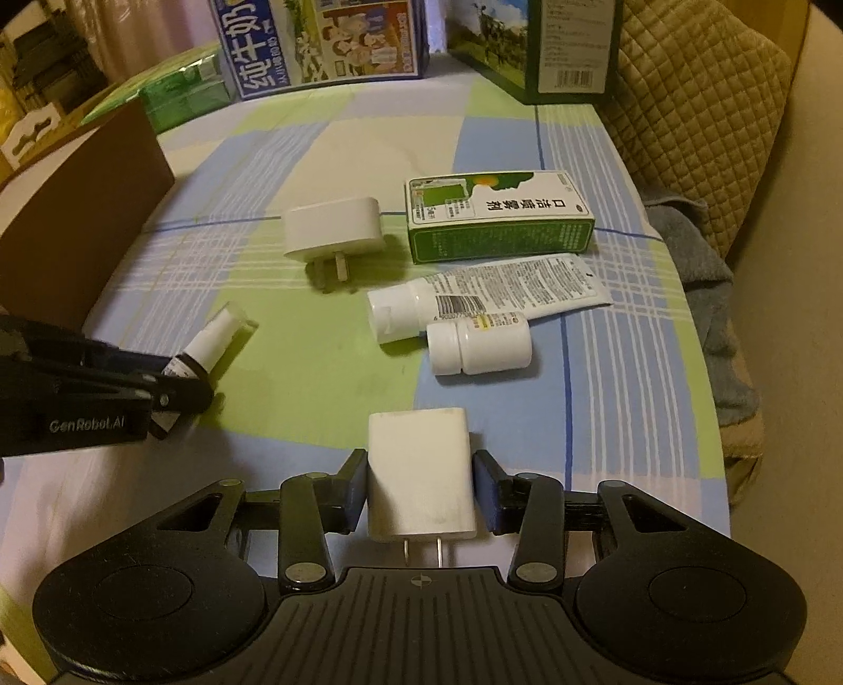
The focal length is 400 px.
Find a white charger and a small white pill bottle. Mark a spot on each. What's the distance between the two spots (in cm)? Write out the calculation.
White charger: pixel (418, 474), depth ~ 13.0 cm
Small white pill bottle: pixel (477, 348), depth ~ 17.7 cm
Offset across the image ~ 5.2 cm
Depth offset = 17.7 - 13.0 = 4.7 cm
Distance = sqrt(offset across the image**2 + depth offset**2) = sqrt(5.2**2 + 4.7**2) = 7.0 cm
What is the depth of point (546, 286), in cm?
21.6
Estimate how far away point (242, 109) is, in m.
0.44
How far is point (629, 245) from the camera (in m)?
0.24
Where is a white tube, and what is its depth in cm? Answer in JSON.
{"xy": [485, 297], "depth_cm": 20.5}
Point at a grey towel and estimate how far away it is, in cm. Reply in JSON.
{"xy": [701, 285], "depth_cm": 49.7}
